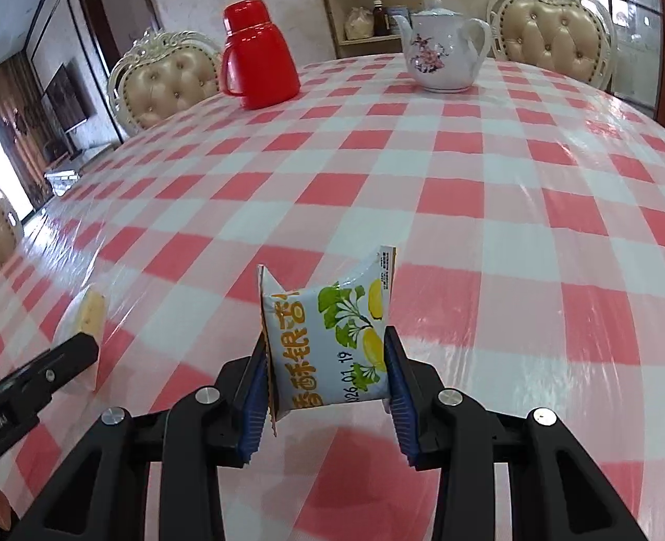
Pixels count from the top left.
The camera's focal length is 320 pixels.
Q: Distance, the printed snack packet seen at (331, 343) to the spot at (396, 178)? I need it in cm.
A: approx. 22.7 cm
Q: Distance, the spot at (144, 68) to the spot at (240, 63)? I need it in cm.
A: approx. 86.7 cm
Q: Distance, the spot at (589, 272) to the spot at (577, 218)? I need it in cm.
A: approx. 6.2 cm
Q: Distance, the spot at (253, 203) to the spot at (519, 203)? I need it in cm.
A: approx. 24.6 cm
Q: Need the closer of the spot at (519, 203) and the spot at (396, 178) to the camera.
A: the spot at (519, 203)
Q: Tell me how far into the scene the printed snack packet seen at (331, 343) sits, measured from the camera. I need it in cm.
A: approx. 9.6 cm
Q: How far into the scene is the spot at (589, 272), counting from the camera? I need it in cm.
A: approx. 16.8 cm
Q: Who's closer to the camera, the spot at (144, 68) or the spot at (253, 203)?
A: the spot at (253, 203)
